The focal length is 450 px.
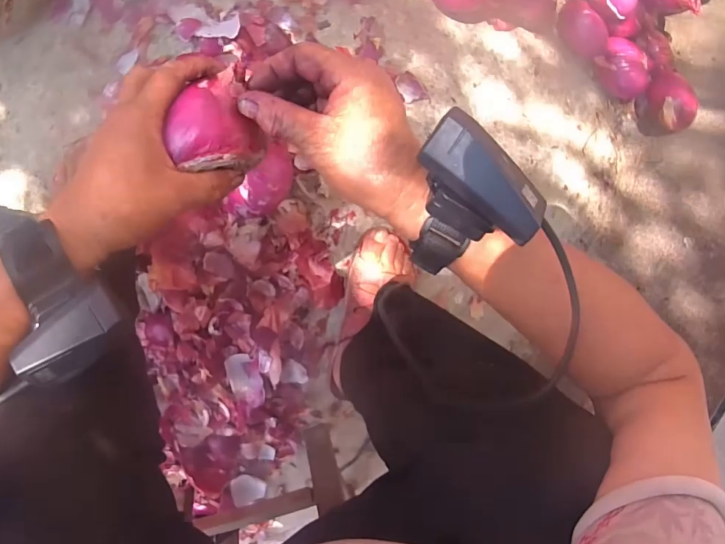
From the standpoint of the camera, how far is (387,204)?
0.247 metres

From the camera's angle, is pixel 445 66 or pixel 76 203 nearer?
pixel 76 203

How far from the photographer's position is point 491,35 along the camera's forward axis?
1.800ft

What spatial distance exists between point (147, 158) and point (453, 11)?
482 millimetres

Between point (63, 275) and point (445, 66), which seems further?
point (445, 66)

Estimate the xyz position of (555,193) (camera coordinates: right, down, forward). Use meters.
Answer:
(0.310, -0.126, 0.658)

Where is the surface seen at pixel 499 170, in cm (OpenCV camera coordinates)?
(6.9, -4.9, 21.0)

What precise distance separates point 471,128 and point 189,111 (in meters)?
0.159

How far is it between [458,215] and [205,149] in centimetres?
14.6

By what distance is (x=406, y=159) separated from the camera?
23.7cm

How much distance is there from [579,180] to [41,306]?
72.8 centimetres

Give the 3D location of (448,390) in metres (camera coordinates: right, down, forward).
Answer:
(0.067, 0.086, 0.327)

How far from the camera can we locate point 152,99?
22.8cm

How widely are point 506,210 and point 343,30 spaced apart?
40.1cm

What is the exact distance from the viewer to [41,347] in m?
0.185

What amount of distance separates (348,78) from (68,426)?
0.786 feet

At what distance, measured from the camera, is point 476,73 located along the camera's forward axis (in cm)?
56.2

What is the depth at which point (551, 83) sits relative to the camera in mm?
600

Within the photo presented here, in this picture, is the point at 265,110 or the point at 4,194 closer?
the point at 265,110

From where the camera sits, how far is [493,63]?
1.850 ft

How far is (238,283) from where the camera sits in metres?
0.557
